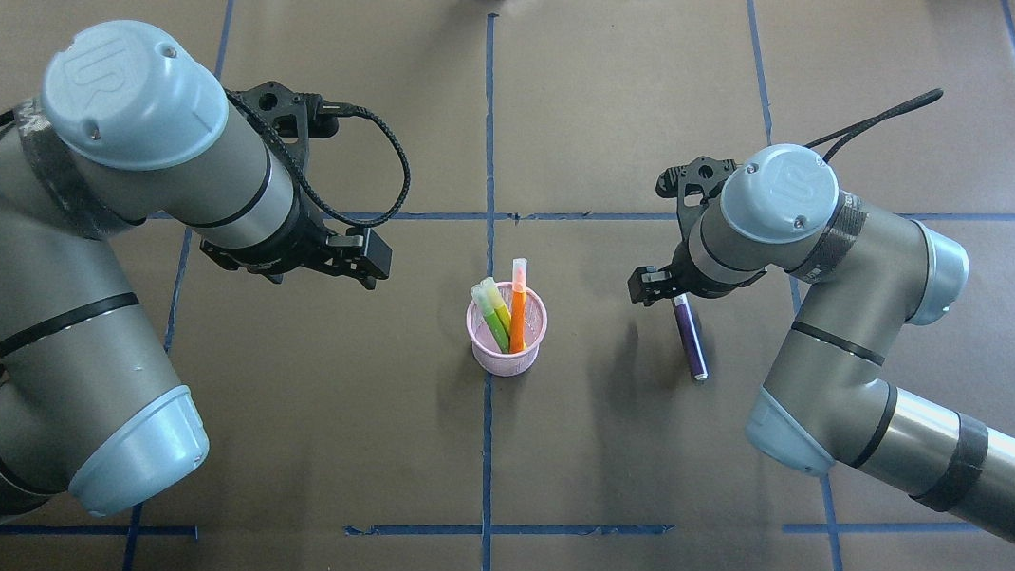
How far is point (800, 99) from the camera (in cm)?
97.3
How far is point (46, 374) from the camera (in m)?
0.350
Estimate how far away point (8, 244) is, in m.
0.344
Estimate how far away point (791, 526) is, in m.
0.762
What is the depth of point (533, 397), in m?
0.814
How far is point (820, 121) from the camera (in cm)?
95.3
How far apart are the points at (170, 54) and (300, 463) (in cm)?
55.6
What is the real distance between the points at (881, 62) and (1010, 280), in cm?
36.4
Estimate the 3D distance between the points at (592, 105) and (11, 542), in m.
0.903
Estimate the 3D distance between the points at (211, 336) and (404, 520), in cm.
33.4
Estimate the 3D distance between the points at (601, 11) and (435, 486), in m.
0.743
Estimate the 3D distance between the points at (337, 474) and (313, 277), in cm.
25.5
